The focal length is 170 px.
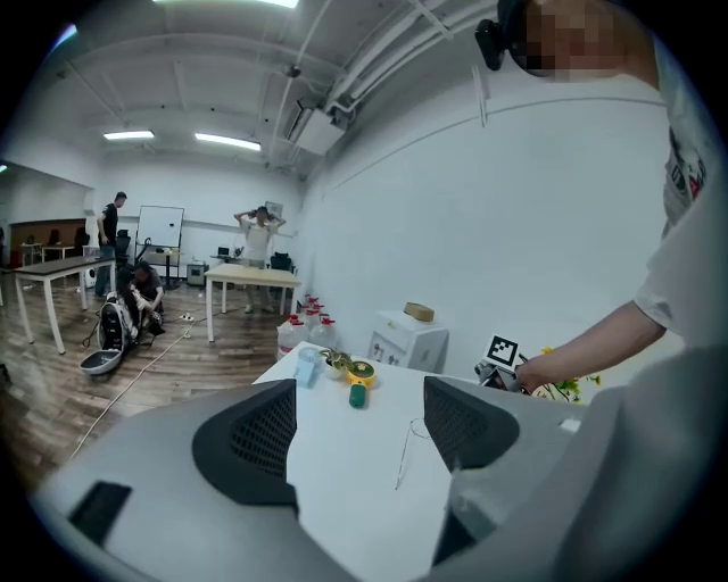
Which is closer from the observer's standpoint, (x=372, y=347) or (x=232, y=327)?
(x=372, y=347)

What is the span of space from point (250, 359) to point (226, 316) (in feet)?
4.101

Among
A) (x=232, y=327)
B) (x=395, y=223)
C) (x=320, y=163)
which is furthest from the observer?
(x=320, y=163)

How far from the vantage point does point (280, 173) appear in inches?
152.97

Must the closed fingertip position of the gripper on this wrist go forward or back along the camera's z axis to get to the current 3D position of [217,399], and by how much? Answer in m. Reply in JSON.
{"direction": "back", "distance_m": 0.063}

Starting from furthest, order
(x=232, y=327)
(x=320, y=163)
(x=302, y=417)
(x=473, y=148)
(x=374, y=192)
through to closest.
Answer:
1. (x=320, y=163)
2. (x=232, y=327)
3. (x=374, y=192)
4. (x=473, y=148)
5. (x=302, y=417)

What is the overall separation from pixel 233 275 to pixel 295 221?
356.8cm

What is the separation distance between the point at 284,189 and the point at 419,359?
522.8 centimetres

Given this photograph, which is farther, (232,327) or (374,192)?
(232,327)

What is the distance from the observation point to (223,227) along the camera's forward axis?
3479 mm

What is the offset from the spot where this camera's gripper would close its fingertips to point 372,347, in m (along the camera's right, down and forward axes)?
(0.043, 0.243, 0.821)

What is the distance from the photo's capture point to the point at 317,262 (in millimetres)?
2732

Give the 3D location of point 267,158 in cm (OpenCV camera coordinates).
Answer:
(-231.4, -329.6, 324.3)

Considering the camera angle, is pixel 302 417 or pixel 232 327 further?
pixel 232 327

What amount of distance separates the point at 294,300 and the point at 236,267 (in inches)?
40.69

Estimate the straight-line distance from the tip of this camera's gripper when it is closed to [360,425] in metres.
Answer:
0.289

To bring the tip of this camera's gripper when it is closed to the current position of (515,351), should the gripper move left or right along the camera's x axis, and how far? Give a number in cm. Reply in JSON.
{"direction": "right", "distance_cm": 27.0}

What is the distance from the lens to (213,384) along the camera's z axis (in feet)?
3.334

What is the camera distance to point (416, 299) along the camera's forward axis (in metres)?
1.083

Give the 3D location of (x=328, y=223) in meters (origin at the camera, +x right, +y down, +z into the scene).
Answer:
(-0.542, -1.092, 2.531)

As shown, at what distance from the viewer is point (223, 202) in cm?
331.8

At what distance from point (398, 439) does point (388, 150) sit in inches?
82.12

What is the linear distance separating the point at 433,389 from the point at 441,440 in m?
0.027

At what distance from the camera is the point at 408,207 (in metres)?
1.189

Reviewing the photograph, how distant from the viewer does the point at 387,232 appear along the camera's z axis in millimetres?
1374

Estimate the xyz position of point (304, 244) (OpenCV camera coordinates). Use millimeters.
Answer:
(-1291, -1074, 3599)

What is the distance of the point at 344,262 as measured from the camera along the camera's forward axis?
6.465 feet
